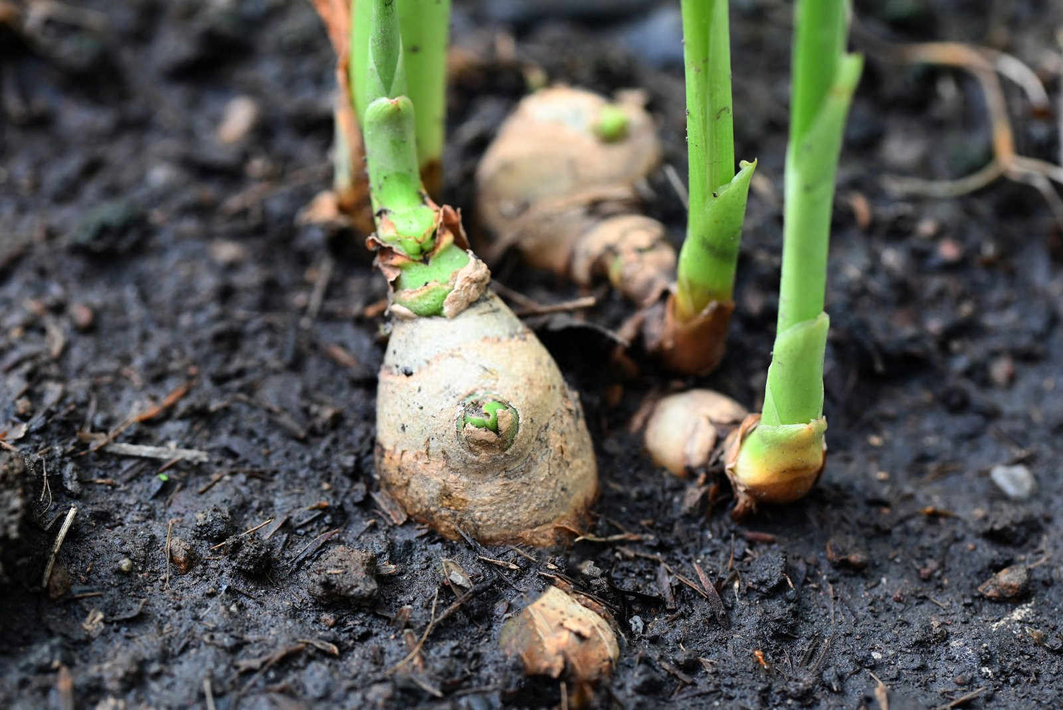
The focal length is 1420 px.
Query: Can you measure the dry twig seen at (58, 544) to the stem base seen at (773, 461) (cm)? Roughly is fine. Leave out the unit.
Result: 14
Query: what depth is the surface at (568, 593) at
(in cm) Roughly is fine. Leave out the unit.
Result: 28
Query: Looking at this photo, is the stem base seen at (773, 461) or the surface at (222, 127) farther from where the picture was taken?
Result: surface at (222, 127)
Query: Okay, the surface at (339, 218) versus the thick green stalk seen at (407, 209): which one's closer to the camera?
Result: thick green stalk seen at (407, 209)
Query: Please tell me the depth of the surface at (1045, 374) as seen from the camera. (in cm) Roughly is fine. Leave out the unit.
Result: 36
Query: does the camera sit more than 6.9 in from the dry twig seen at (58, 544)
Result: Yes.
